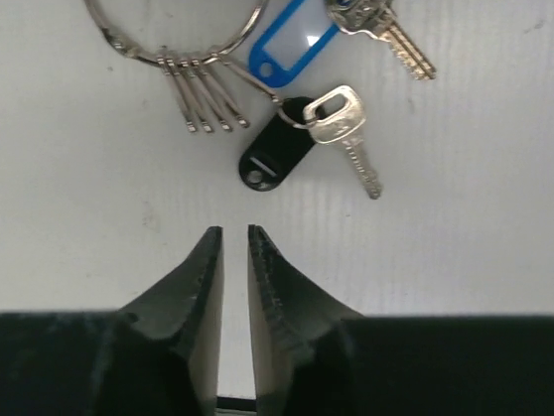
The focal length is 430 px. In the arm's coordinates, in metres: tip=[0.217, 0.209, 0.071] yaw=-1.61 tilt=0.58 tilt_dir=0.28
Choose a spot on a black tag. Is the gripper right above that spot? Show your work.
Black tag: at (275, 158)
Going straight down, the gripper lands at: (257, 183)
Gap right in the image ≈ 0.007 m
Gap up in the image ≈ 0.013 m
Image right, in the arm's axes = (cos(yaw), sin(yaw)) = (cos(-1.61), sin(-1.61)) = (-0.039, -0.999)
Image up, in the arm's axes = (-sin(yaw), cos(yaw)) = (0.999, -0.039)
Move = gap right × image right + gap up × image up = 0.007 × (-0.039, -0.999) + 0.013 × (0.999, -0.039) = (0.013, -0.007) m
Goal = tip + move = (0.217, 0.209) + (0.013, -0.007) = (0.230, 0.202) m
Length of the move = √(0.013² + (-0.007)²) = 0.015 m
Lined up (within 0.02 m)? 0.015 < 0.02, so yes
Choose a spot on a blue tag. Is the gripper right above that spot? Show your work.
Blue tag: at (296, 35)
Going straight down, the gripper lands at: (257, 183)
Gap right in the image ≈ 0.015 m
Gap up in the image ≈ 0.066 m
Image right, in the arm's axes = (cos(yaw), sin(yaw)) = (cos(-1.61), sin(-1.61)) = (-0.039, -0.999)
Image up, in the arm's axes = (-sin(yaw), cos(yaw)) = (0.999, -0.039)
Move = gap right × image right + gap up × image up = 0.015 × (-0.039, -0.999) + 0.066 × (0.999, -0.039) = (0.065, -0.018) m
Goal = tip + move = (0.217, 0.209) + (0.065, -0.018) = (0.282, 0.191) m
Length of the move = √(0.065² + (-0.018)²) = 0.067 m
Lined up (within 0.02 m)? 0.067 ≥ 0.02, so no
